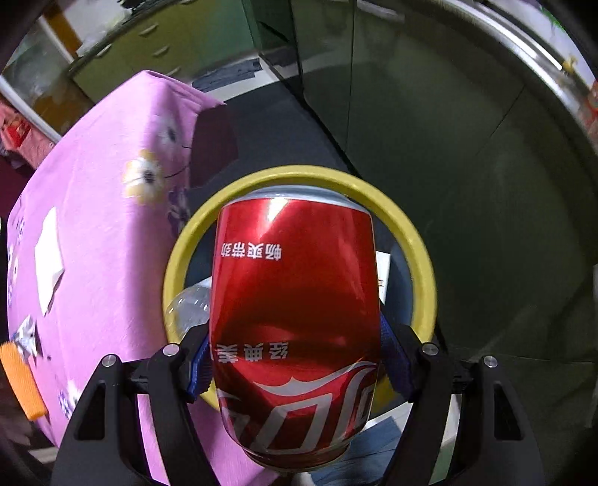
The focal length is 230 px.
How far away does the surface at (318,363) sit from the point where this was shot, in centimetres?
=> 6.9 cm
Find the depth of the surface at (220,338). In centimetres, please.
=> 7.1 cm
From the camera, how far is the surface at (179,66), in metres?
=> 1.115 m
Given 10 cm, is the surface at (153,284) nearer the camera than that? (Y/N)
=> N
